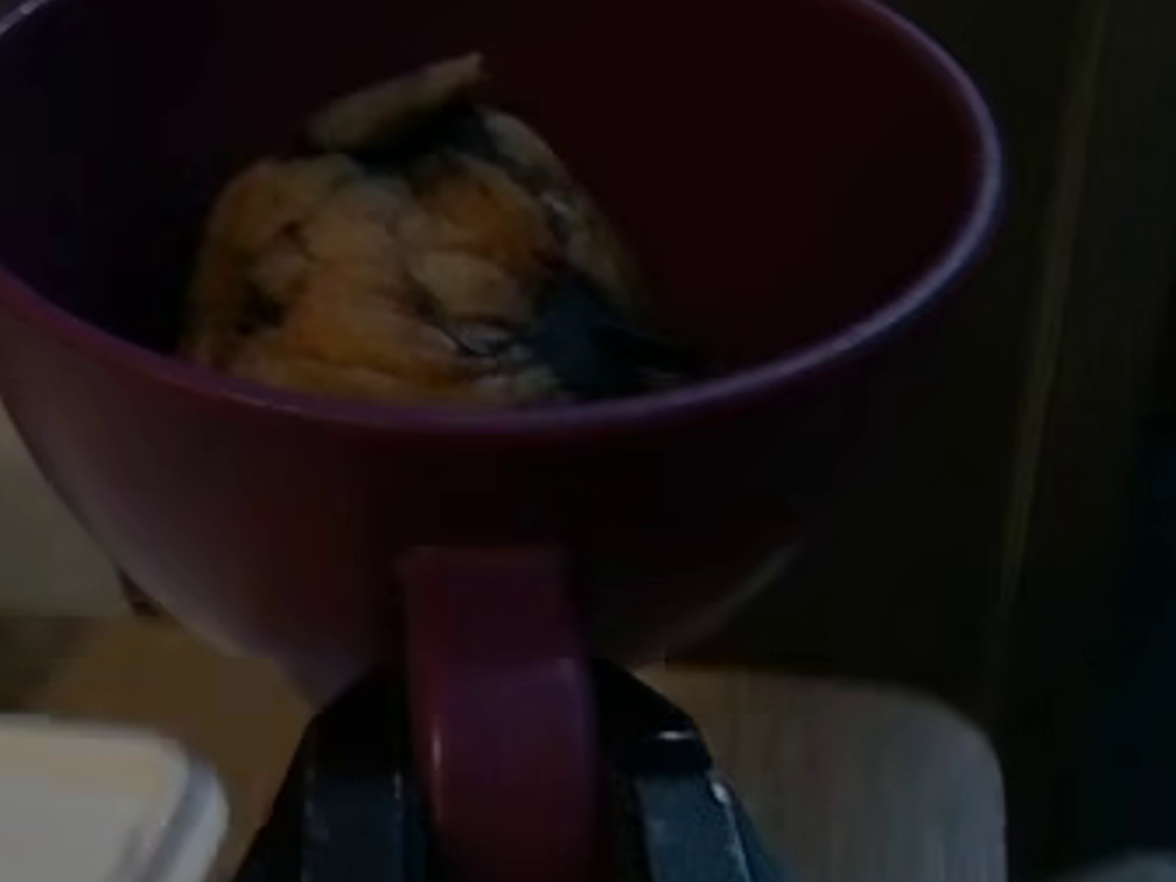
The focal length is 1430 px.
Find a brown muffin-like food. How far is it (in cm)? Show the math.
Pixel: (421, 257)
Opposite edges: (208, 231), (614, 231)
Apparent size = 614 - 208 = 406 px
True size ≈ 4.6 cm
Depth = focal length · true size / apparent size = 1430 · 4.6 / 406 = 16.2 cm
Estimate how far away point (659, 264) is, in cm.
17.7
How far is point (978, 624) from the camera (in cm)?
85.8
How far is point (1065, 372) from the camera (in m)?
0.757
